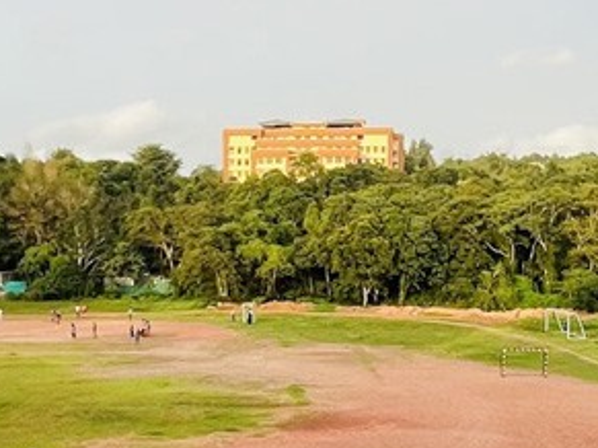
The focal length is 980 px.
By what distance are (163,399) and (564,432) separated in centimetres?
1811

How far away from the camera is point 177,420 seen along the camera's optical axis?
133 ft

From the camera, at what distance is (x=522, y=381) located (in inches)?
2028

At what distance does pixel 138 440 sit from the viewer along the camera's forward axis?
36713 millimetres

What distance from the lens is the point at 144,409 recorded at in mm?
42565

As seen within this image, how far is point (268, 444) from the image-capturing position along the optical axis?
35.9 metres

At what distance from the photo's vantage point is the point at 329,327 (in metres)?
78.0

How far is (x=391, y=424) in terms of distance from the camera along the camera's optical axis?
39783mm

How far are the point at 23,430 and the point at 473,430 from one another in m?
17.9

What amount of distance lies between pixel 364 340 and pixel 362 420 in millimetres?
29935

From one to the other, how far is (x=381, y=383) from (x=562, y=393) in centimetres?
912

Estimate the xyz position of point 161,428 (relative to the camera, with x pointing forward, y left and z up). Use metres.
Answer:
(38.94, 5.55, -8.26)

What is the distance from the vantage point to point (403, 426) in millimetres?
39404

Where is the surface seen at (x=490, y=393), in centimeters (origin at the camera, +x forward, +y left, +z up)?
(4747, -935, -833)

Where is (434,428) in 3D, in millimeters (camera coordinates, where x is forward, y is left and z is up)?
(39026, -5474, -8280)

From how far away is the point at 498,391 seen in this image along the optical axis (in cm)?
4804

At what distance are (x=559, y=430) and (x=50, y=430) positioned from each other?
20340 mm

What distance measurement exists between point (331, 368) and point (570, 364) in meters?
14.3
